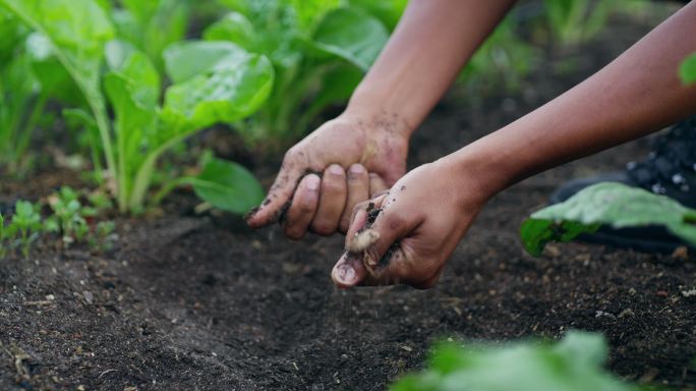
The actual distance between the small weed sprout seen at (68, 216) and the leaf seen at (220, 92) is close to 0.178 m.
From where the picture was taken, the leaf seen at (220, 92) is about 1.007 m away.
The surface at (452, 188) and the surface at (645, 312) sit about 0.185 m from each other.
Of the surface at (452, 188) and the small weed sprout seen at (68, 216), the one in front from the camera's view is the surface at (452, 188).
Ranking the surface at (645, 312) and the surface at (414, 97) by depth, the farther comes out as the surface at (414, 97).
